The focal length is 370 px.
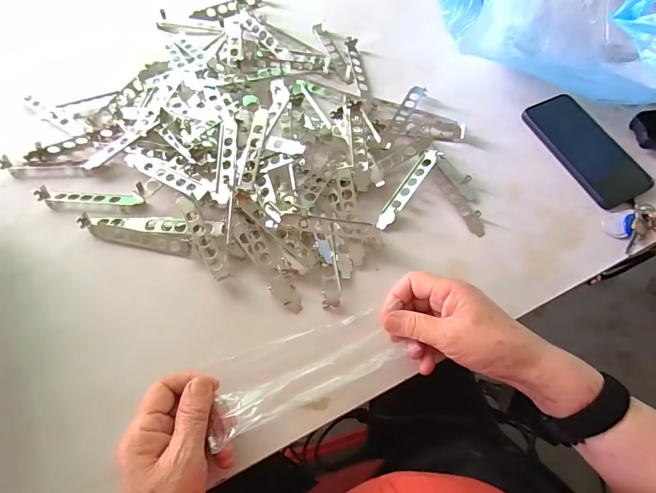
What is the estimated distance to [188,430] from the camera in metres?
0.288

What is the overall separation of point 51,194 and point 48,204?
12 mm

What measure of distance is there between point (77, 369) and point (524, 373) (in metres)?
0.415

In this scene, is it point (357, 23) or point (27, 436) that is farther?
point (357, 23)

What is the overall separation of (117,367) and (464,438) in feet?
1.294

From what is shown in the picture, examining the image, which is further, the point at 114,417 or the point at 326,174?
the point at 326,174

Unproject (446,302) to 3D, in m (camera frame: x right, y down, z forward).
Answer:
(0.107, 0.051, 0.338)

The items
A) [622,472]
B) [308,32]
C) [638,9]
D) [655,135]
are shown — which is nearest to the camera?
[622,472]

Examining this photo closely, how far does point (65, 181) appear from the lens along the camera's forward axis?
1.498ft

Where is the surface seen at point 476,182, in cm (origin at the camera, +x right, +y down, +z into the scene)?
(18.2, -7.8, 45.6)

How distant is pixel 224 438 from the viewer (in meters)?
0.307

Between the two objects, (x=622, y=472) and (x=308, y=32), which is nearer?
(x=622, y=472)

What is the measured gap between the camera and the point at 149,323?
1.318 ft

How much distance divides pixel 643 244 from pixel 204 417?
1.606 ft

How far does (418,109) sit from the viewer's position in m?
0.499

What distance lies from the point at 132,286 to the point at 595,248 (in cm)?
52.2

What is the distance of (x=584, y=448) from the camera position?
0.310 metres

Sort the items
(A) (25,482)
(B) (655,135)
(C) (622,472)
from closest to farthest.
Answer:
(C) (622,472), (A) (25,482), (B) (655,135)

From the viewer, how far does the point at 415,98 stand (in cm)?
50.3

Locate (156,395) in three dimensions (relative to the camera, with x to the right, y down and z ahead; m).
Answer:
(-0.139, 0.121, 0.304)

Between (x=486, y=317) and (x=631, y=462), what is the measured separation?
5.54 inches

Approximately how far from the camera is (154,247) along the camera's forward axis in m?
0.426

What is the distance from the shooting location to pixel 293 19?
0.582m
